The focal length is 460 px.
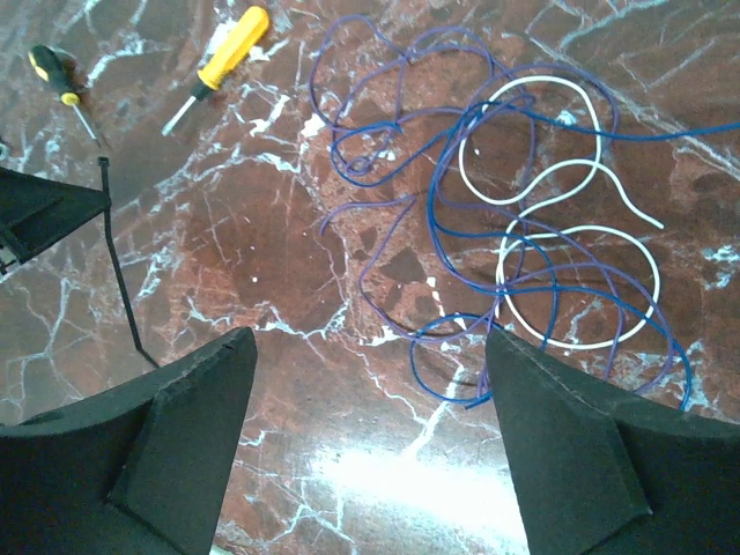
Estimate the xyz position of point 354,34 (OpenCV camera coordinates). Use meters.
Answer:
(-0.013, -0.176, 0.321)

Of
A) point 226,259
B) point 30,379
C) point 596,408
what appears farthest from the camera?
point 30,379

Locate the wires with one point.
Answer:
[509, 237]

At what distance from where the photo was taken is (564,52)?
10.08 inches

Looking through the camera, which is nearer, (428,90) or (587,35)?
(587,35)

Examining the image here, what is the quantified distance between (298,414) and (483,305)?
15.0 cm

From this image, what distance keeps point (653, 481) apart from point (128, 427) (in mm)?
80

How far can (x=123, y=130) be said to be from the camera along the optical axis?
43.2 centimetres

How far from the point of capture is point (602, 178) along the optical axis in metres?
0.24

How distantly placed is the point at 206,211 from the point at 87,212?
0.289 ft

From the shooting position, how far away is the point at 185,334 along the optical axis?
1.224 ft

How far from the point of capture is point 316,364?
1.031 ft

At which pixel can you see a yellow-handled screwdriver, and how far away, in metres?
(222, 64), 0.360 metres

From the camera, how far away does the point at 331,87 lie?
327 millimetres

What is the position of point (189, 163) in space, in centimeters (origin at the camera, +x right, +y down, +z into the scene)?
(-15.8, -10.1, 38.7)

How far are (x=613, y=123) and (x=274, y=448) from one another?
0.30 m

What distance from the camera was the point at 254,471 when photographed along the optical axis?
331 mm

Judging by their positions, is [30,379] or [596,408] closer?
[596,408]

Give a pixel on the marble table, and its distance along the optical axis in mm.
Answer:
(232, 256), 357 mm

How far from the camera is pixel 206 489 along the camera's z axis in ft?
0.35
